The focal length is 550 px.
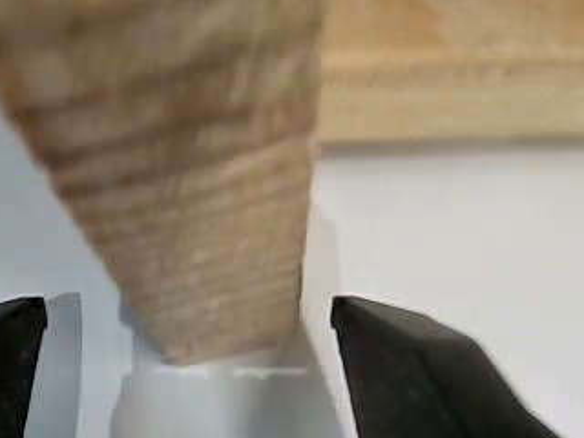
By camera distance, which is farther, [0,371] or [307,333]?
[307,333]

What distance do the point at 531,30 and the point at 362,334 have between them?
6.2 cm

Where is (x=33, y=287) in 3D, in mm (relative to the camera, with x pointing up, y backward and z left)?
(-14, -106, 53)

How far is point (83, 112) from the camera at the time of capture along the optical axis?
0.045 meters

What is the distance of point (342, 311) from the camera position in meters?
0.095

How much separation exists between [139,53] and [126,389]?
0.249 ft

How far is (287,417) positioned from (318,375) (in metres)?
0.010

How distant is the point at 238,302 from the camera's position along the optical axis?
0.282 ft

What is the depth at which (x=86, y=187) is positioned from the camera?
0.053 meters

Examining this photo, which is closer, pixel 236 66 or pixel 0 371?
pixel 236 66

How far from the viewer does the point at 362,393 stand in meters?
0.088

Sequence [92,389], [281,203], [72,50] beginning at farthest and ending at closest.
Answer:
[92,389] > [281,203] > [72,50]

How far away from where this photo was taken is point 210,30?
0.140 ft

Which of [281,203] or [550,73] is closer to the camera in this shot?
[281,203]

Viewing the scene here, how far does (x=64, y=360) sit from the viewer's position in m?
0.101

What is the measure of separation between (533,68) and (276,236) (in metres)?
0.064

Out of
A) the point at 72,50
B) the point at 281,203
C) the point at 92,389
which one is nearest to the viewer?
the point at 72,50

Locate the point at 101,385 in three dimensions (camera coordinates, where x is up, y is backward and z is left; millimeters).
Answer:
(-32, -100, 36)

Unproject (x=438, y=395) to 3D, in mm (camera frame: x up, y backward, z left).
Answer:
(-20, -66, -17)

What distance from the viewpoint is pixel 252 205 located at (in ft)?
0.209

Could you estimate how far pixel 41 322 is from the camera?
3.51 inches

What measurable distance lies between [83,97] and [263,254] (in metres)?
0.037

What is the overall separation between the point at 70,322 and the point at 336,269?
0.181ft
